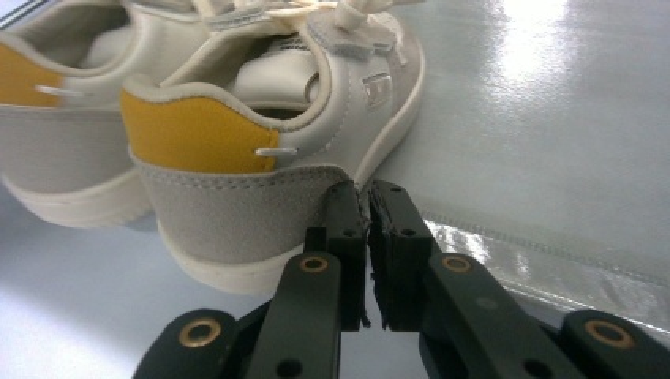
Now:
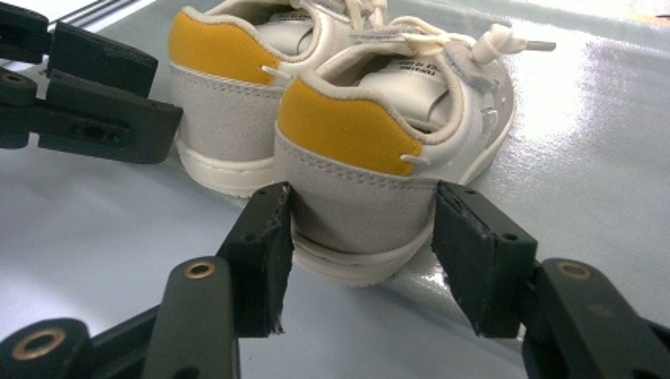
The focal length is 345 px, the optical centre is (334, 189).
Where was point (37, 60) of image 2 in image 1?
out of view
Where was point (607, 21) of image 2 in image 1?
out of view
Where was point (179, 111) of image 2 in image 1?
moved
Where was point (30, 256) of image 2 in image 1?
out of view
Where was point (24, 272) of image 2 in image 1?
out of view
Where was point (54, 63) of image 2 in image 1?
out of view
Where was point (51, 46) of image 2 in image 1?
out of view
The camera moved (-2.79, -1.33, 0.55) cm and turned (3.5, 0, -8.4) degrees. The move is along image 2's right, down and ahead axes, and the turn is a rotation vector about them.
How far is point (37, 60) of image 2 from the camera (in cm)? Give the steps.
In image 1: out of view, so can't triangulate
Depth by eye ≈ 14.8 cm
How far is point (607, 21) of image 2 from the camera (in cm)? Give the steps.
In image 1: out of view, so can't triangulate
Depth by eye ≈ 26.0 cm
